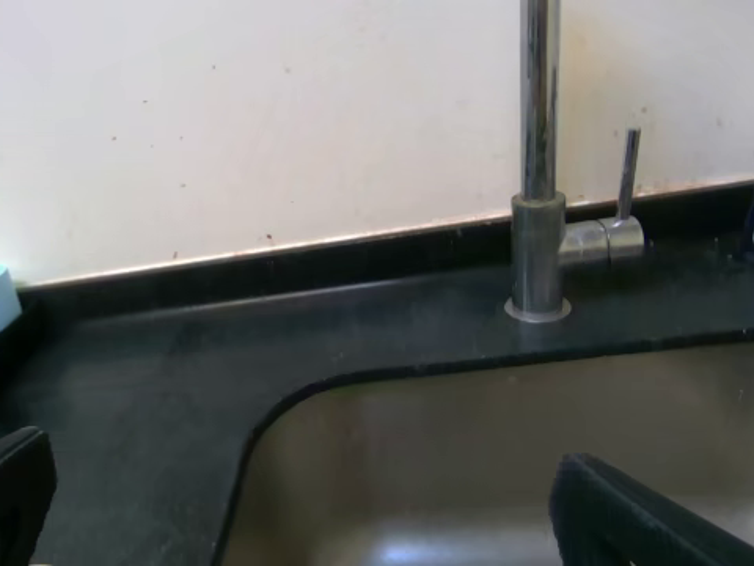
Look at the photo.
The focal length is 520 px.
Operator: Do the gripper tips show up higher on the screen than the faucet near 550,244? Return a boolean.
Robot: False
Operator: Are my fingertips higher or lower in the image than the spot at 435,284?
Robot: Lower
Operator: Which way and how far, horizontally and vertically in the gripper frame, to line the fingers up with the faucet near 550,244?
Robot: Right: 178 mm; down: 75 mm
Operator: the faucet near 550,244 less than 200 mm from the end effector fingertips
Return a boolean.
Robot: False
